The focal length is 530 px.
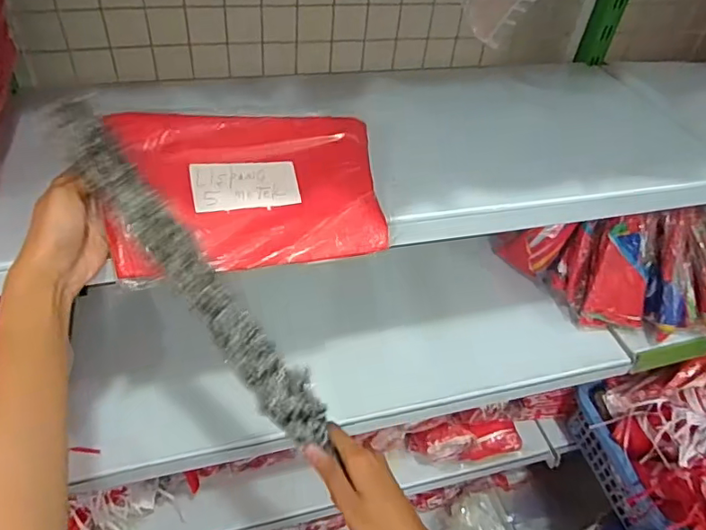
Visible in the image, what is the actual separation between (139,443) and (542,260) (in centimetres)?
70.8

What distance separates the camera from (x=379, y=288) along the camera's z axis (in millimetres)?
922

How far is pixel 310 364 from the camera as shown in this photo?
0.909 metres

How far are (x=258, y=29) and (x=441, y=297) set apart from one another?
52.5cm

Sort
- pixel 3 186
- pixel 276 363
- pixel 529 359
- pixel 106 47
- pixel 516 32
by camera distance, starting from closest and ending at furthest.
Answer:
1. pixel 276 363
2. pixel 3 186
3. pixel 106 47
4. pixel 516 32
5. pixel 529 359

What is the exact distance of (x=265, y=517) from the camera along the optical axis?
101.5 cm

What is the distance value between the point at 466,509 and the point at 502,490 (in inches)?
6.49

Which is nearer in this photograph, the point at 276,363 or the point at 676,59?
the point at 276,363

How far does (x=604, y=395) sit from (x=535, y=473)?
1.500 feet

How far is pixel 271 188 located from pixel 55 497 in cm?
30.3

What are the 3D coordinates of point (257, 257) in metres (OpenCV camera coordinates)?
(-0.088, -0.007, 0.487)

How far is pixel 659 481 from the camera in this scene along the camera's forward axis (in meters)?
0.890

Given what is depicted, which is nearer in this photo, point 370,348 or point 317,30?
point 317,30

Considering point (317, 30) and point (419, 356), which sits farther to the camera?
point (419, 356)

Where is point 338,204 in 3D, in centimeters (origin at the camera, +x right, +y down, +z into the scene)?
(-1.5, -6.0, 52.3)

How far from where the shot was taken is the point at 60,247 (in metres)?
0.405

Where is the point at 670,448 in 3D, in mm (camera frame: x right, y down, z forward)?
(521, 301, 873)

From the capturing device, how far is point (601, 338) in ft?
2.960

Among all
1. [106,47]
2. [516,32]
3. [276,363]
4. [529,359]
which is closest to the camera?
[276,363]

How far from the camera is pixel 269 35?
2.453ft

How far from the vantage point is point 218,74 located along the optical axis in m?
0.759

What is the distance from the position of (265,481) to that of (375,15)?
82.8 cm

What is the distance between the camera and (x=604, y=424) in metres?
1.000
